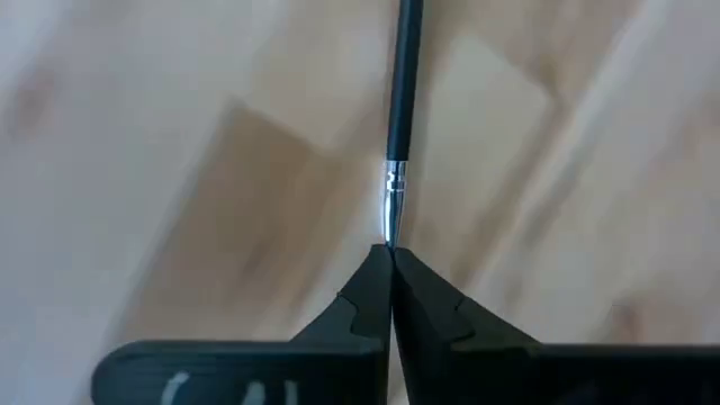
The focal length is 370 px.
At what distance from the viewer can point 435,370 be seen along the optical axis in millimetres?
65

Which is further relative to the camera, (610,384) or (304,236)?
(304,236)

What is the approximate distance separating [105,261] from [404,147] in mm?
67

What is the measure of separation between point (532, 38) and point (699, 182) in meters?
0.064

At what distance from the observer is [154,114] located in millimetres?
69

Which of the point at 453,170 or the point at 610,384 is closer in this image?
the point at 610,384

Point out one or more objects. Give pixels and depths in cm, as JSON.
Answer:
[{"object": "silvery ferrule", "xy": [393, 226], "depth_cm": 8.4}]

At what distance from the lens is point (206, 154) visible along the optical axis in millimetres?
72

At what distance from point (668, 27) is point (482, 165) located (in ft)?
0.175

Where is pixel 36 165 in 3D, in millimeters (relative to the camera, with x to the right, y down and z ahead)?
(-61, -7, 67)

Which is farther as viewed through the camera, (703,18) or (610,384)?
(703,18)

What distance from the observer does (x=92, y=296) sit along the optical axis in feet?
0.249

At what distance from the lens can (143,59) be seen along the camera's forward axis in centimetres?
6.6

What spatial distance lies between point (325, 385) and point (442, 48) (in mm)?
67

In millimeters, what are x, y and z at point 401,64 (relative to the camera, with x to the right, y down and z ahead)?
(8, -29, 75)

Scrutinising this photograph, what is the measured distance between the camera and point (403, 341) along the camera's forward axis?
0.284 ft

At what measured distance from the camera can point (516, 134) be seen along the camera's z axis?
0.273 feet

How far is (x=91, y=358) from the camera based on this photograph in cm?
7.9
